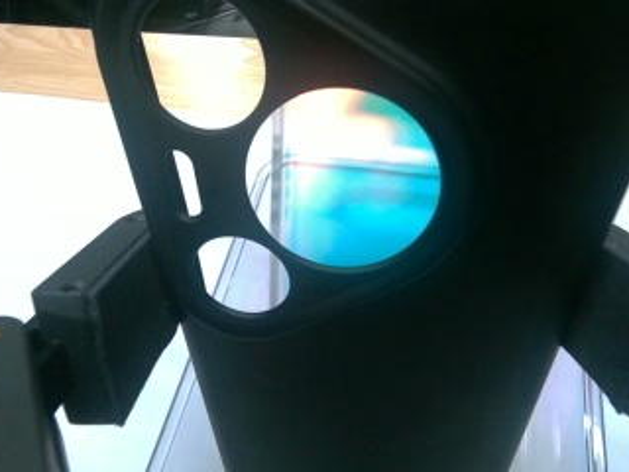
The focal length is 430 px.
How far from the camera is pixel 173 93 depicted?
317mm

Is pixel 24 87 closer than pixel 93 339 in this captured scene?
No

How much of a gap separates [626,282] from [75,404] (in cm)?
9.5

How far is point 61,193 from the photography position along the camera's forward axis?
25.3cm

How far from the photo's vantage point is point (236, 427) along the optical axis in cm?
10.0

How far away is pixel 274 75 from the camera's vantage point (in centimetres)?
6.4

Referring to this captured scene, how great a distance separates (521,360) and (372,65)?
2.54 inches

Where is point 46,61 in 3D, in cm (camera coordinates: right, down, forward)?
(-22.6, -14.7, 36.3)

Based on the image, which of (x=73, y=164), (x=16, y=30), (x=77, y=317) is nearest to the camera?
(x=77, y=317)

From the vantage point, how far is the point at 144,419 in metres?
0.18

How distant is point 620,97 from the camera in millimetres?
60

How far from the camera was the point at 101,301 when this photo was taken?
0.07 meters

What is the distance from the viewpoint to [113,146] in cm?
26.6

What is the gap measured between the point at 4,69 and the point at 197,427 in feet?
1.18

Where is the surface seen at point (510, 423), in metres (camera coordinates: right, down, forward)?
(0.044, 0.042, 0.095)

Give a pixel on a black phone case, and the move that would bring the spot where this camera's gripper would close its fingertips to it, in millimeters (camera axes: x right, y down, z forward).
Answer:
(380, 325), offset (1, 11, -30)

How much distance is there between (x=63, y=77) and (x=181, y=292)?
1.130 feet

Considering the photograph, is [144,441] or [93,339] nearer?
[93,339]
